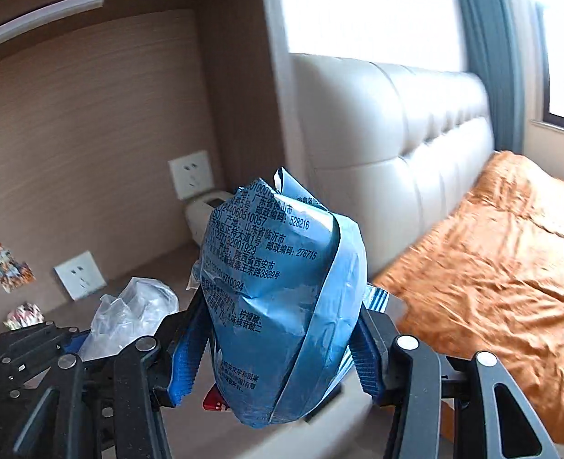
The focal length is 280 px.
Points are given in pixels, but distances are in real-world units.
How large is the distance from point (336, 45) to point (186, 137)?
50.4 centimetres

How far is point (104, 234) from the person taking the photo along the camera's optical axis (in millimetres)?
474

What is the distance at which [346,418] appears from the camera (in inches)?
18.11

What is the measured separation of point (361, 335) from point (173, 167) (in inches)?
20.72

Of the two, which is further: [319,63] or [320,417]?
[319,63]

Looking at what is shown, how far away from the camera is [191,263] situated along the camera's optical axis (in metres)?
0.534

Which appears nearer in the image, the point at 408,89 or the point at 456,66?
the point at 408,89

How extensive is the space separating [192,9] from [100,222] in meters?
0.465

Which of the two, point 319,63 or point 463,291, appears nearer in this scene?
point 319,63

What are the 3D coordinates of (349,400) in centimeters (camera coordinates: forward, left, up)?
(42.6, -12.0, -30.3)

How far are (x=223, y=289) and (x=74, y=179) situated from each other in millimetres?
490

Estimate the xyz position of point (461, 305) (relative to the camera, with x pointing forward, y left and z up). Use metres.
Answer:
(0.640, -0.491, -0.211)

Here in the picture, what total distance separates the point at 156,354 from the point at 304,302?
0.047m

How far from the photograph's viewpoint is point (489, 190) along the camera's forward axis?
1110 millimetres

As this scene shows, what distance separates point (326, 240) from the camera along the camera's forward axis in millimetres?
85

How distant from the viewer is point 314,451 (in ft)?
1.361

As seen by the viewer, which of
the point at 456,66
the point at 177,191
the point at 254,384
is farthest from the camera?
the point at 456,66

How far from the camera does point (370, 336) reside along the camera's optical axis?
8.3 centimetres

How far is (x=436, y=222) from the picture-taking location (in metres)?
0.889

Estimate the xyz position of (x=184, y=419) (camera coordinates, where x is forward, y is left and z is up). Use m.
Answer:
(0.258, 0.111, -0.221)

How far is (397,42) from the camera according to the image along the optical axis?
0.852 meters

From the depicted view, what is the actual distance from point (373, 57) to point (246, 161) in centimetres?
64.8

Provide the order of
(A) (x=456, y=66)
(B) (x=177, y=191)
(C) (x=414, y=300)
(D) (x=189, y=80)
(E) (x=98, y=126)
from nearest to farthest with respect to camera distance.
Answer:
(E) (x=98, y=126) → (D) (x=189, y=80) → (B) (x=177, y=191) → (C) (x=414, y=300) → (A) (x=456, y=66)
